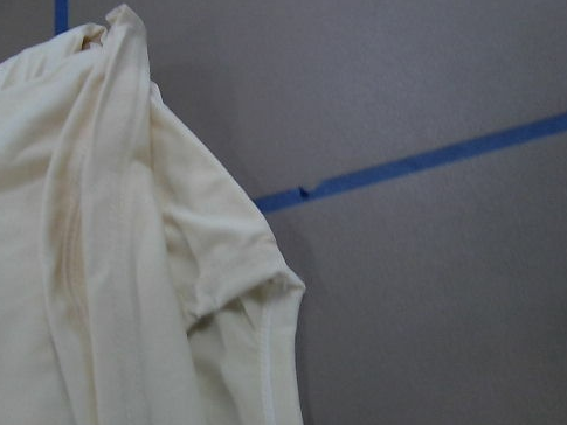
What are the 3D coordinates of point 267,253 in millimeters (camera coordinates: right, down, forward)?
(-7, 19, 246)

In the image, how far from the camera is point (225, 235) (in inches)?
10.00

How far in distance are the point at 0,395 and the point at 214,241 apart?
0.381 ft

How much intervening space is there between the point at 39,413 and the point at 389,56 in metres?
0.256

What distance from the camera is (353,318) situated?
24.0 centimetres

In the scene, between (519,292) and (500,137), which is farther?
(500,137)

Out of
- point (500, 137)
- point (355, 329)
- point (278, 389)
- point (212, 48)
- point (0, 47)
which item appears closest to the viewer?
point (278, 389)

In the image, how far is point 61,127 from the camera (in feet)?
0.996

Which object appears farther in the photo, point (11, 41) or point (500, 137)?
point (11, 41)

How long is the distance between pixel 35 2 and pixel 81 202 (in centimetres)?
20.9

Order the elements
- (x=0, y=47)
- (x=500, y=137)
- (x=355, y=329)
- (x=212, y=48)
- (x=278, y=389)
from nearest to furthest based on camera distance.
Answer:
1. (x=278, y=389)
2. (x=355, y=329)
3. (x=500, y=137)
4. (x=212, y=48)
5. (x=0, y=47)

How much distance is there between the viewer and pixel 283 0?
0.350m

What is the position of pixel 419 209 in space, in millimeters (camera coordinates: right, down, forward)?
(65, -1, 261)

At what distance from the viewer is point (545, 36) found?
0.301 m

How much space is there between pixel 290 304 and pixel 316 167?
0.263 ft

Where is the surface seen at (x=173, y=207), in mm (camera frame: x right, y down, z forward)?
(-54, -3, 266)

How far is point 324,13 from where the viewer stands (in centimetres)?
33.8

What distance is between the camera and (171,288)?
0.810ft

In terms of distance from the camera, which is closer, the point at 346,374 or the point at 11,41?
the point at 346,374

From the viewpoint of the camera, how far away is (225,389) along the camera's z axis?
0.222 metres

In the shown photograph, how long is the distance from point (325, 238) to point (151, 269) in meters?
0.084

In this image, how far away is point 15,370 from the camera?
23.8cm

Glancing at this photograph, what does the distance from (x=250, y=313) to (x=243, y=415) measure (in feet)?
0.138
